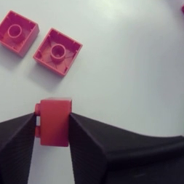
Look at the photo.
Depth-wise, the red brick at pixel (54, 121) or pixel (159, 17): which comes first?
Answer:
The red brick at pixel (54, 121)
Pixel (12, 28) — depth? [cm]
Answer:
12.8 cm
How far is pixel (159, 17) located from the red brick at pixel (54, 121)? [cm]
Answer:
17.7 cm
